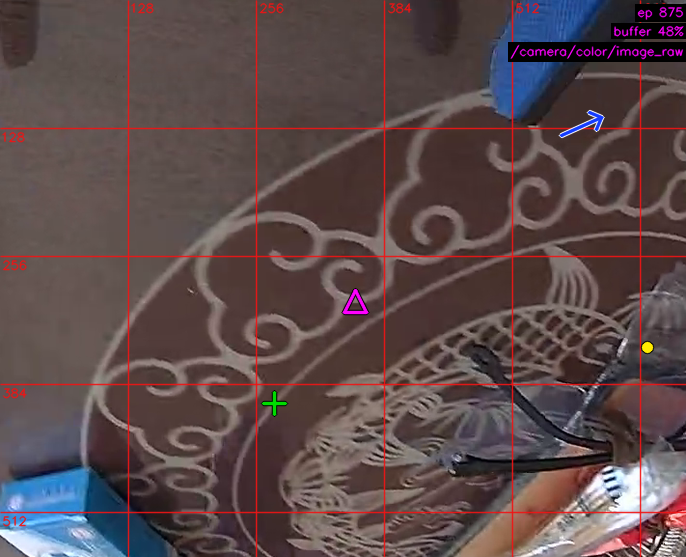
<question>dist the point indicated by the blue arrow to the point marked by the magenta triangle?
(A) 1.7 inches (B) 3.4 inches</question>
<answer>B</answer>
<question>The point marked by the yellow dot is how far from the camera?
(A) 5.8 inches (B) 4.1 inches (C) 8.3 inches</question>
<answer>C</answer>
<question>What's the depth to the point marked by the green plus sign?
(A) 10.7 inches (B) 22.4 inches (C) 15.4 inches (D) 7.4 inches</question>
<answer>D</answer>
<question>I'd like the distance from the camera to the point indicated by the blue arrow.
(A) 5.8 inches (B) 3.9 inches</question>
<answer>A</answer>
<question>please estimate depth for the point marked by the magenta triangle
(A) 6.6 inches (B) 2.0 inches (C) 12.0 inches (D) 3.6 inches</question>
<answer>A</answer>
